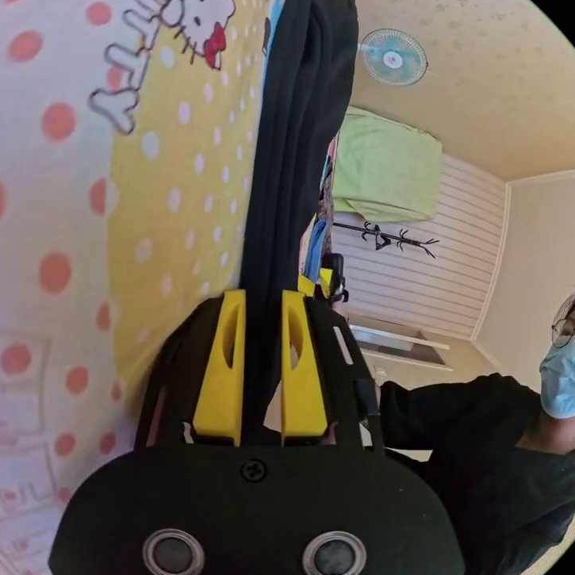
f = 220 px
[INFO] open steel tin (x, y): Not in this picture
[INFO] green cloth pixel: <388, 178>
